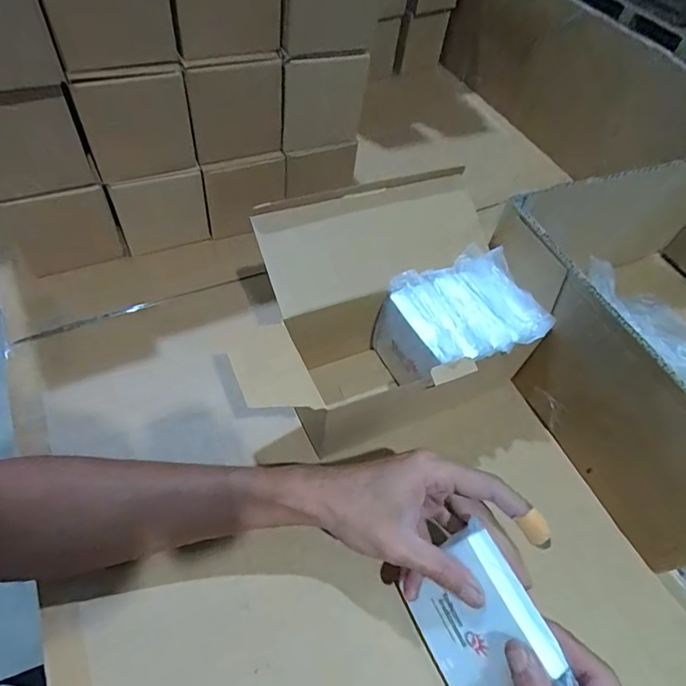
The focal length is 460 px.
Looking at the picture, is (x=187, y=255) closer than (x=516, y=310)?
No

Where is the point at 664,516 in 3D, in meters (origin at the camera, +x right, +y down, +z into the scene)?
(0.249, 0.135, 0.357)

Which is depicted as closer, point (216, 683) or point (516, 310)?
point (216, 683)

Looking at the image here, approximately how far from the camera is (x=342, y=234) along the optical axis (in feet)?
1.37

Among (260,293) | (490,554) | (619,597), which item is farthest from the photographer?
(260,293)

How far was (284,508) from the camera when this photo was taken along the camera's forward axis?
0.32 metres

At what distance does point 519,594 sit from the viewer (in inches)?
11.40

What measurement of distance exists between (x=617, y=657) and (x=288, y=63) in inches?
23.02

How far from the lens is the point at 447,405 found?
1.499 ft

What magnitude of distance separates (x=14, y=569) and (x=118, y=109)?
14.68 inches

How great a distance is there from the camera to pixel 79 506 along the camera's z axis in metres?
0.31

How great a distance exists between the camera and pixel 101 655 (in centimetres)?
32.0

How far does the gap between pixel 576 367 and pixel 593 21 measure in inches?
19.58

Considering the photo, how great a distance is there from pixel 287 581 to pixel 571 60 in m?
0.77

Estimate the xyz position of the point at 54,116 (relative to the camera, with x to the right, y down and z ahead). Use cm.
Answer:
(-23.5, -18.4, 37.6)

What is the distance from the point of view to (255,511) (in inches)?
12.74

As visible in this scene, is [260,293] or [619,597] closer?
[619,597]

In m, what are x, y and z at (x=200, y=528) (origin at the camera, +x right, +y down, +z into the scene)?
(-0.101, 0.132, 0.327)

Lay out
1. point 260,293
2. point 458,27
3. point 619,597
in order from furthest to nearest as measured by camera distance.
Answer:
point 458,27, point 260,293, point 619,597

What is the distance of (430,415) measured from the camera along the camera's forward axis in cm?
44.7

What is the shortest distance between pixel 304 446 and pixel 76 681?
225mm

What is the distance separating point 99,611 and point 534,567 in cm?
35.1

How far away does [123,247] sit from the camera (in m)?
0.51
